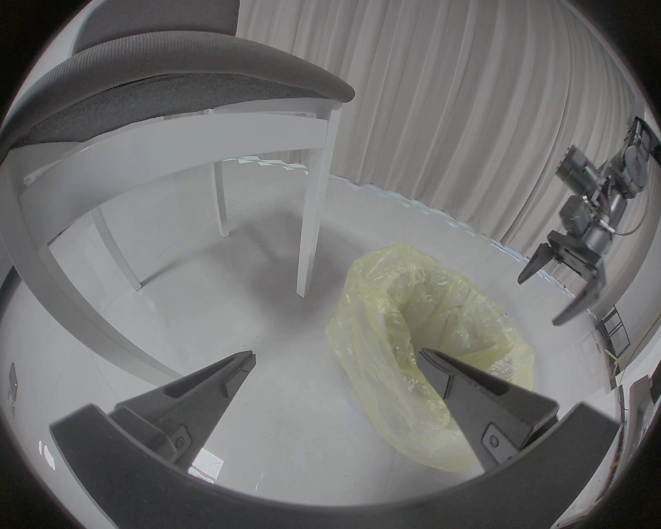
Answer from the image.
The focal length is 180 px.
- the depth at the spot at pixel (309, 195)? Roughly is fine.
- It's about 29 centimetres away.
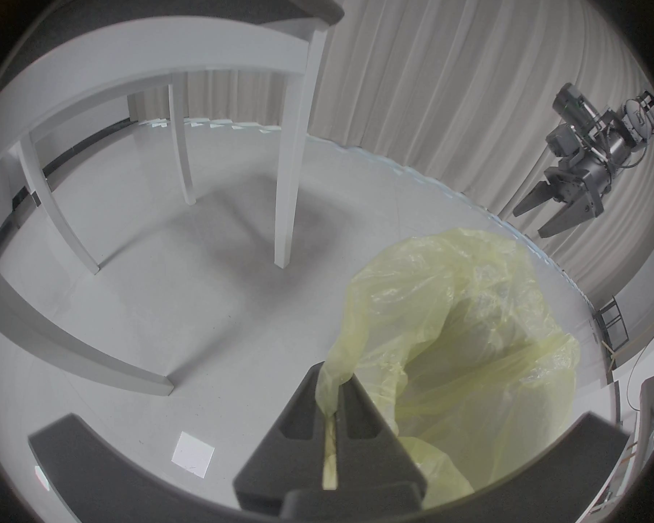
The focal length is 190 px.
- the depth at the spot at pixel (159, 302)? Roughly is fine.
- It's about 29 centimetres away.
